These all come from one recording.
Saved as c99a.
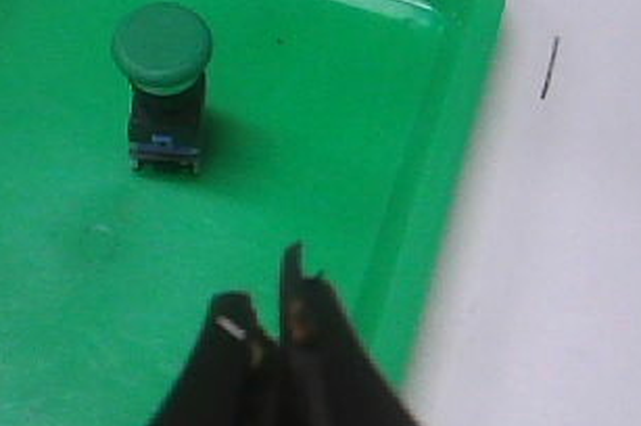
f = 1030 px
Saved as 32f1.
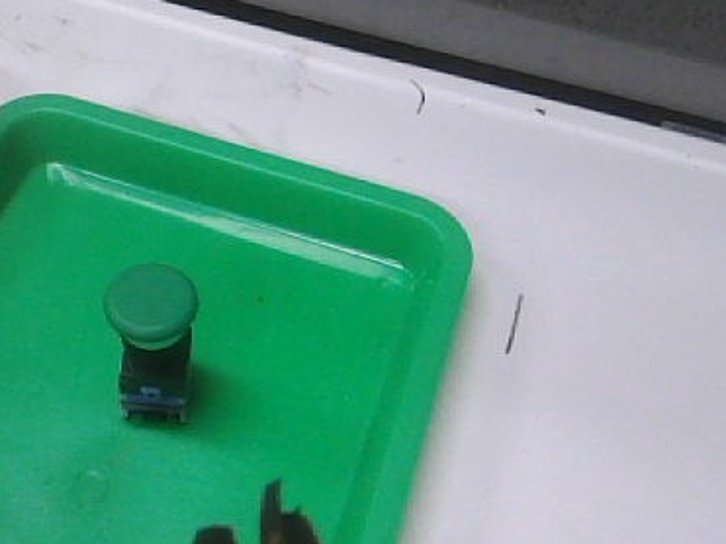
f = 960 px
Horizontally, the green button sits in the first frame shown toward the left.
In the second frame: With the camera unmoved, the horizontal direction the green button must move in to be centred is right.
